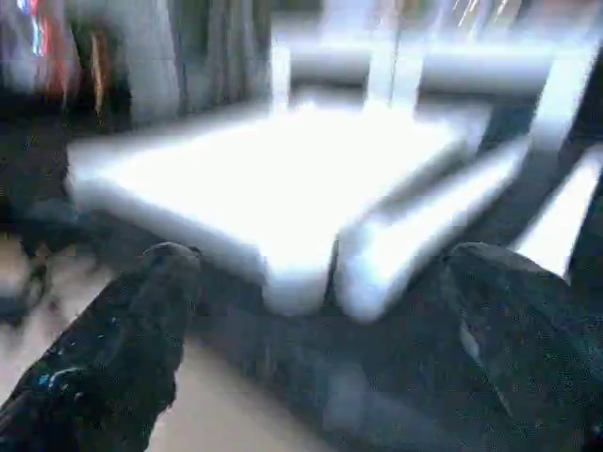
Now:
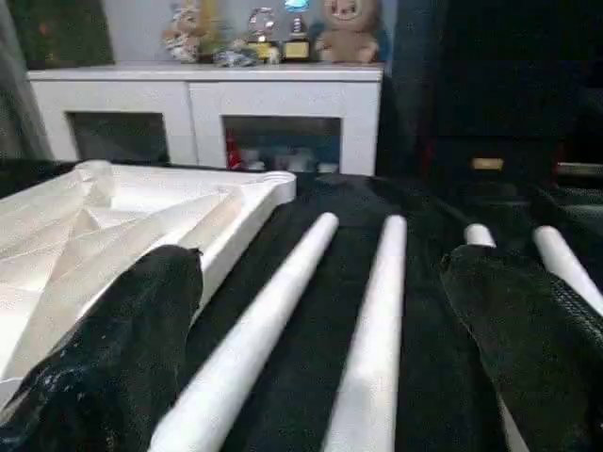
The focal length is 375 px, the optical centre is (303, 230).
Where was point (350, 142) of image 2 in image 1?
[537, 117]
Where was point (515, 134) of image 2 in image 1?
out of view
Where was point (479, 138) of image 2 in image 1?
out of view
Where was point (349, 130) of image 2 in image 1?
[538, 105]
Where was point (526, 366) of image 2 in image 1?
on the gripper
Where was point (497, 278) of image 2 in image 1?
on the gripper
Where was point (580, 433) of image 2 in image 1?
on the gripper
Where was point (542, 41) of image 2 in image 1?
out of view
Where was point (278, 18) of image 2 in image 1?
out of view
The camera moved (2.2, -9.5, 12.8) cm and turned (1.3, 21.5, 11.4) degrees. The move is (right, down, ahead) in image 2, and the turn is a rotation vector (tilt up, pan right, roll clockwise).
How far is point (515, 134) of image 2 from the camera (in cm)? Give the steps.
Same point in image 1: out of view, so can't triangulate
Depth by eye ≈ 71.6 cm
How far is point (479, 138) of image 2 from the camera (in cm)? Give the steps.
Same point in image 1: out of view, so can't triangulate
Depth by eye ≈ 72.4 cm
